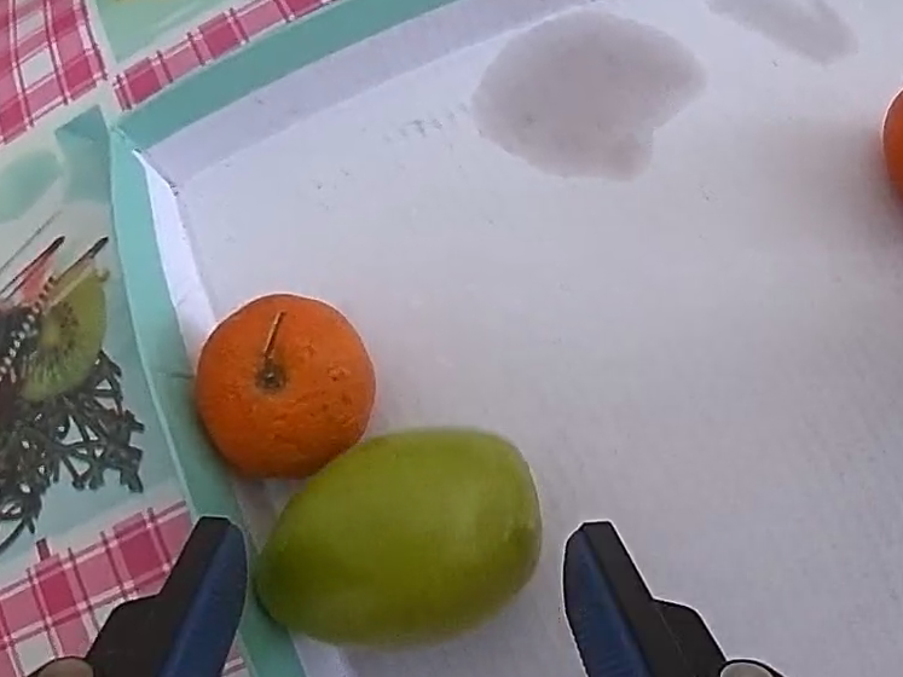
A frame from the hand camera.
is a 23 millimetres opening between the fingers too small for the green fruit at pixel (x=415, y=532)?
Answer:
Yes
quick one: does the green fruit at pixel (x=415, y=532) move right or left to get to the white tray at pixel (x=730, y=352)?
Answer:
Right
To get to the white tray at pixel (x=730, y=352), does the green fruit at pixel (x=415, y=532) need to travel up or down in the frame?
Answer:
Up
